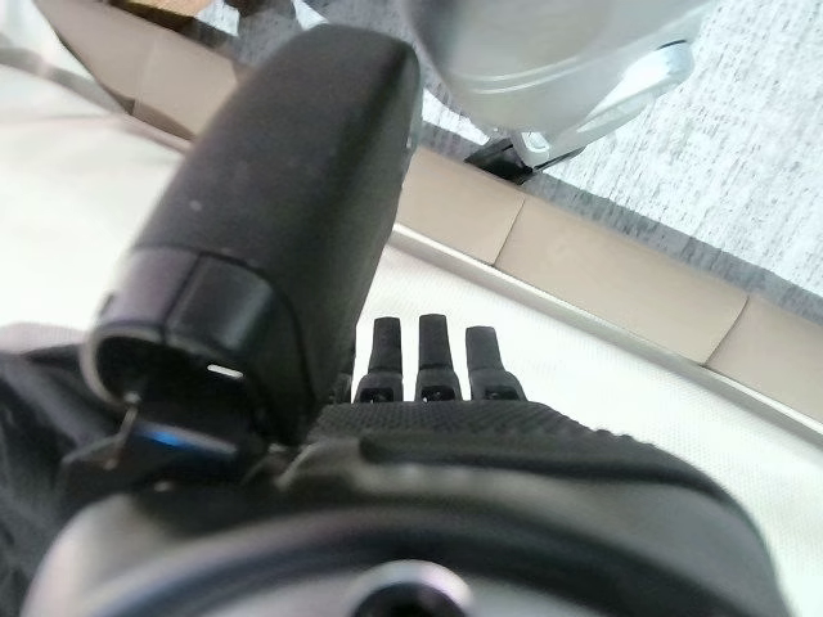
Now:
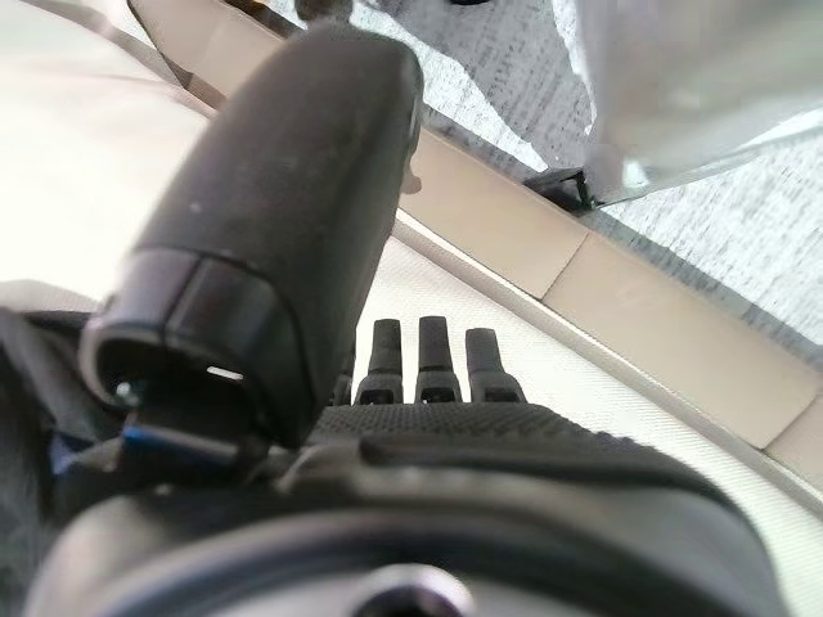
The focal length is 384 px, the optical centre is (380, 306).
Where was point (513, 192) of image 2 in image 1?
[455, 170]
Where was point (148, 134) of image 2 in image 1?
[104, 166]
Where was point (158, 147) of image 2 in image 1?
[116, 177]
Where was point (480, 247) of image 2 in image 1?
[433, 225]
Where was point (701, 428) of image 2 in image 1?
[643, 354]
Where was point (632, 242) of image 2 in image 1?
[575, 198]
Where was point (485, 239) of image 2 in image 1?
[437, 217]
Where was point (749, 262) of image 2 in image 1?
[681, 200]
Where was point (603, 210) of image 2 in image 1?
[545, 172]
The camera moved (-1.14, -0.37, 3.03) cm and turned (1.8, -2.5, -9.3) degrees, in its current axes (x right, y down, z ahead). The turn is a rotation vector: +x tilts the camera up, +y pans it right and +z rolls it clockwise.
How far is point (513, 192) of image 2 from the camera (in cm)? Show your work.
Match in image 1: (455, 170)
Lens distortion: small
Corrected for the turn = (455, 170) rotated by (-1.8, 2.5, 9.3) degrees = (492, 197)
Shift in x = 492 − 513 = -21 px
Pixels from centre = 492 − 380 = 112 px
Depth = (focal length × move right − pixels from centre × move ahead) ÷ shift = (384 × (-1.14) − 112 × 3.03) ÷ (-21) = (-437.76 − 339.36) ÷ (-21) = -777.12 ÷ (-21) = 37.0 cm
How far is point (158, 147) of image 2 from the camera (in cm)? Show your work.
Match in image 1: (116, 177)
Lens distortion: small
Corrected for the turn = (116, 177) rotated by (-1.8, 2.5, 9.3) degrees = (165, 156)
Shift in y = 156 − 147 = 9 px, too small to triangulate
Estimated depth ≈ 32.9 cm
